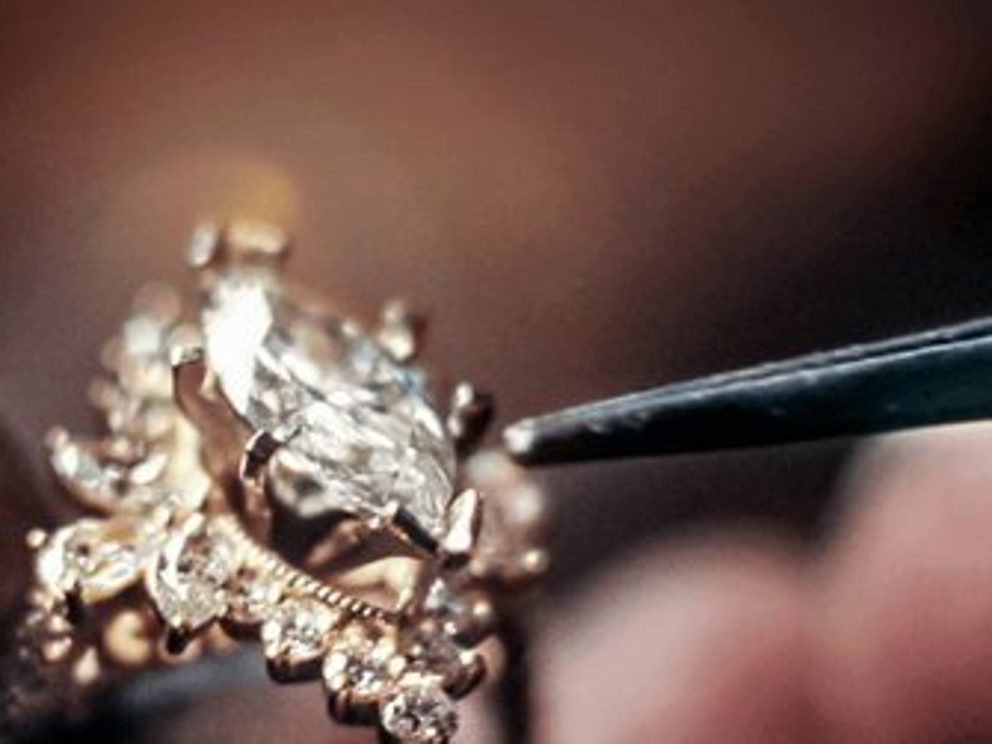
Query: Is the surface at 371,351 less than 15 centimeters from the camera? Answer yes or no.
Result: yes
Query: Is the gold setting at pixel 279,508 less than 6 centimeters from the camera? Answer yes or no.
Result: no
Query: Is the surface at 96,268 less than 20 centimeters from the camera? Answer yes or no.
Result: yes
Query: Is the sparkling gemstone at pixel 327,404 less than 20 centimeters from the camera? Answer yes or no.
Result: yes
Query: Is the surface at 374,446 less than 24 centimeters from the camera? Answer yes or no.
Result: yes
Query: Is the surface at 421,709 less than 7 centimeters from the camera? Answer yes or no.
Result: no
